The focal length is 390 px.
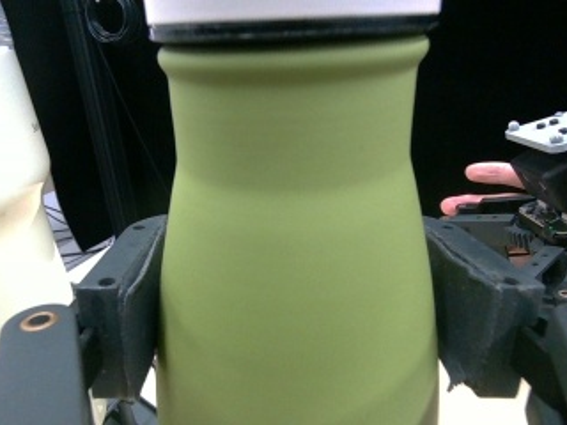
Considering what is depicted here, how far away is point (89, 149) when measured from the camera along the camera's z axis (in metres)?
1.289

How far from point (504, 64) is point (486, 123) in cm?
11.2

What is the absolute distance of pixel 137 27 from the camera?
45.18 inches

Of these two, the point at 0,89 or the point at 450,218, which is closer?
the point at 0,89

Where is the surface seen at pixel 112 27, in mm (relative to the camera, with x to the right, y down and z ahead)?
(-530, -574, 1151)

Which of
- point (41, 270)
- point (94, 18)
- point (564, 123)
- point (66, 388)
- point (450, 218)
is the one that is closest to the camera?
point (66, 388)

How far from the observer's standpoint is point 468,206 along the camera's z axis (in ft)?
0.969

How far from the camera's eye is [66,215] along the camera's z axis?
1366mm

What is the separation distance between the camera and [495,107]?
0.796m

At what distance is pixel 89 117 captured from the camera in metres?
1.240

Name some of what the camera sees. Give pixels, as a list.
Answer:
- green bottle (293, 231)

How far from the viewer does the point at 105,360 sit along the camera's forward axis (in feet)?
0.232

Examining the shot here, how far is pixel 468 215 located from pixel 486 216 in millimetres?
13

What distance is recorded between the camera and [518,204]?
10.97 inches

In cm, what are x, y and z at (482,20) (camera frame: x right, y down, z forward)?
(37.9, -36.7, 75.7)

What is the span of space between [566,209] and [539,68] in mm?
652

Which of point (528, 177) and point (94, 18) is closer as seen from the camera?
point (528, 177)

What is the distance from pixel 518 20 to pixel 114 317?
0.888 m
